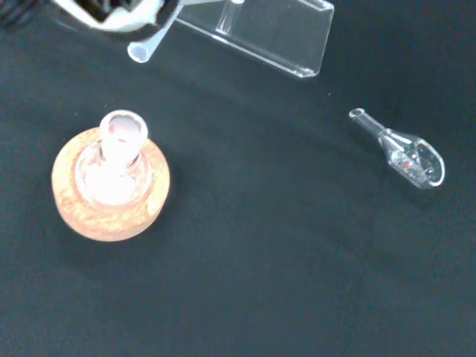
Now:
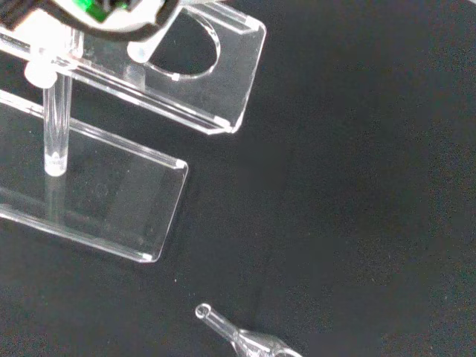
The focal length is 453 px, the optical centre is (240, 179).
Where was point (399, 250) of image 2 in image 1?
out of view
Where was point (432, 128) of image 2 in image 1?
out of view
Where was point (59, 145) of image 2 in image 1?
out of view
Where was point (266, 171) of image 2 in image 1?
[396, 18]
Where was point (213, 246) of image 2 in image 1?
[357, 71]
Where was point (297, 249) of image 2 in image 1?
[425, 81]
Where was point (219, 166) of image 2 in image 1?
[357, 10]
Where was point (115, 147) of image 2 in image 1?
out of view
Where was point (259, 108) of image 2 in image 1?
out of view
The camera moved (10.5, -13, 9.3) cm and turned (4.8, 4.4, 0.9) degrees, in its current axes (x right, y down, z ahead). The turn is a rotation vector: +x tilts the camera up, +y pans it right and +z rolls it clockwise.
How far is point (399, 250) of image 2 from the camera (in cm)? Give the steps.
Match in image 1: out of view, so can't triangulate
Estimated depth ≈ 45.9 cm
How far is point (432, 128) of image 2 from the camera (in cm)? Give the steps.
Match in image 1: out of view, so can't triangulate
Estimated depth ≈ 56.0 cm
